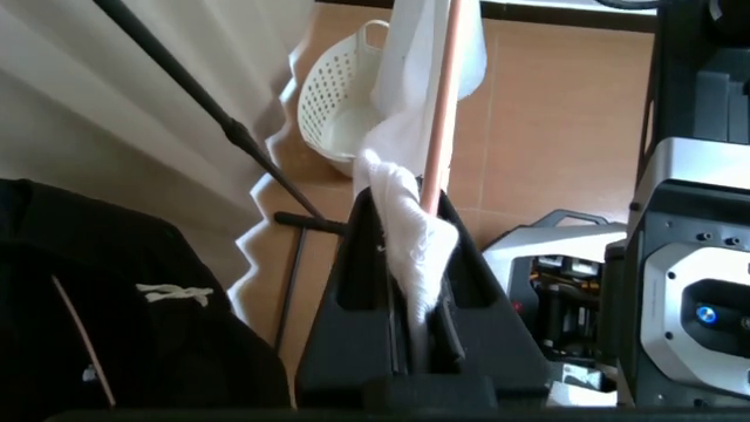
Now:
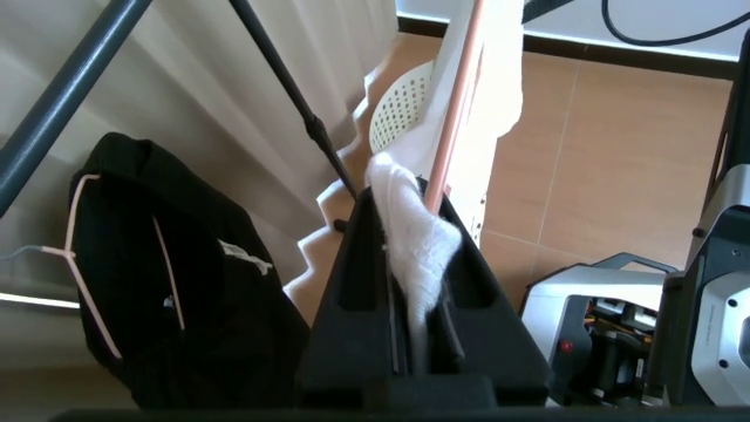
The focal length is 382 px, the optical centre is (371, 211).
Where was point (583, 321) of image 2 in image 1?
[528, 279]
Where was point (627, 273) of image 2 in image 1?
[562, 229]
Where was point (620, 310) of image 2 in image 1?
[559, 262]
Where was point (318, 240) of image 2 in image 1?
[258, 236]
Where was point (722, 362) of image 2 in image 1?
[667, 334]
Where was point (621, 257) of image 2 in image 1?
[556, 214]
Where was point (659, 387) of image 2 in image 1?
[612, 356]
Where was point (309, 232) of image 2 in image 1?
[247, 229]
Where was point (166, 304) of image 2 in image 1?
[87, 377]
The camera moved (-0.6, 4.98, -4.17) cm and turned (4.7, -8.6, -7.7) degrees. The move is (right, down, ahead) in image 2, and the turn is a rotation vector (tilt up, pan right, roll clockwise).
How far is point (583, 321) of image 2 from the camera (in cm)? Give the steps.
Same point in image 1: (528, 279)
Lens distortion: small
Without the rotation = (528, 279) rotated by (-4.7, 8.6, 7.7) degrees = (590, 345)
Parallax in y = 345 - 321 = 24 px
Pixels from centre = 345 - 211 = 134 px
Depth = (focal length × move down - pixels from centre × move ahead) / parallax = (382 × 4.98 - 134 × (-4.17)) / 24 = (1902.36 - (-558.78)) / 24 = 2461.14 / 24 = 102.5 cm
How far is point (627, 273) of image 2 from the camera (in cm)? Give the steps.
Same point in image 1: (562, 229)
Lens distortion: small
Without the rotation = (562, 229) rotated by (-4.7, 8.6, 7.7) degrees = (636, 296)
Parallax in y = 296 - 273 = 23 px
Pixels from centre = 296 - 211 = 85 px
Depth = (focal length × move down - pixels from centre × move ahead) / parallax = (382 × 4.98 - 85 × (-4.17)) / 23 = (1902.36 - (-354.45)) / 23 = 2256.81 / 23 = 98.1 cm
